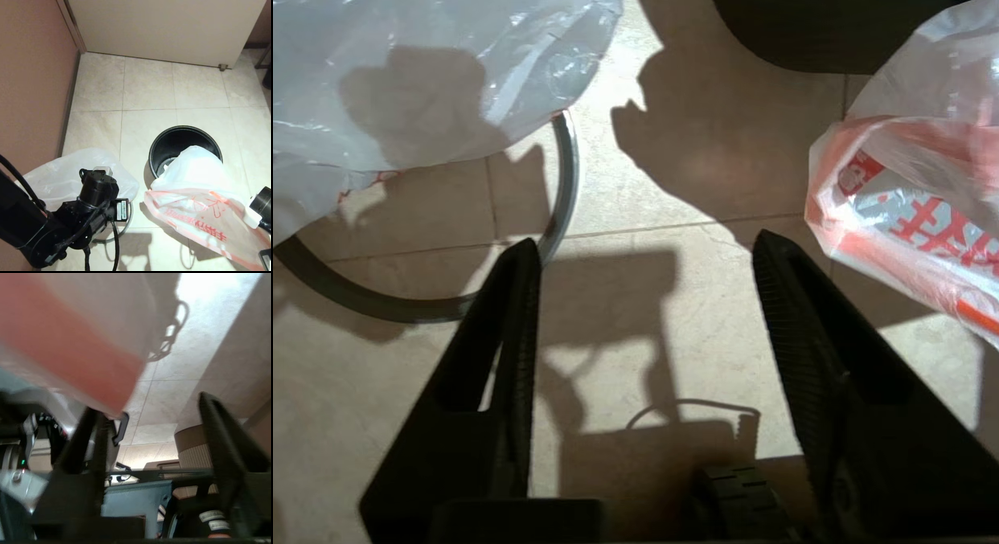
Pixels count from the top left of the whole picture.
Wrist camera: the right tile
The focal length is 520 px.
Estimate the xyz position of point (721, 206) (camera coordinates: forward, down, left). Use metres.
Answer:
(0.472, -0.059, -0.073)

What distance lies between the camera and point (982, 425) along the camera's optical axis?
62.9 centimetres

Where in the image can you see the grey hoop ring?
[565,190]

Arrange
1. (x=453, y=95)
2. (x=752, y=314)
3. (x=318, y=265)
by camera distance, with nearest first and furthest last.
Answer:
(x=453, y=95), (x=318, y=265), (x=752, y=314)

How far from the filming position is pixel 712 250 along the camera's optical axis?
0.482m

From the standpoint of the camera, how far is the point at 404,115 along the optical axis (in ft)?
1.023

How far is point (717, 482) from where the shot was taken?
486 mm

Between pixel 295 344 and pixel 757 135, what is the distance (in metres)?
0.440

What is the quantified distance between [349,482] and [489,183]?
0.326m

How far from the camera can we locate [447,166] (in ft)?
1.371

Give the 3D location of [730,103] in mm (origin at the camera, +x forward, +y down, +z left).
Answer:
(447, -141, -76)

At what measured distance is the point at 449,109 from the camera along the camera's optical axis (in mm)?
324

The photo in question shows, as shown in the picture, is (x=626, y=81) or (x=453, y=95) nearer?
(x=453, y=95)

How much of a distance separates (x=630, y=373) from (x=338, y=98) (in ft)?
1.096

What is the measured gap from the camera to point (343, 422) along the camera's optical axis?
0.467 metres

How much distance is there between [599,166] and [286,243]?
0.265 meters

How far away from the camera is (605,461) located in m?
0.536
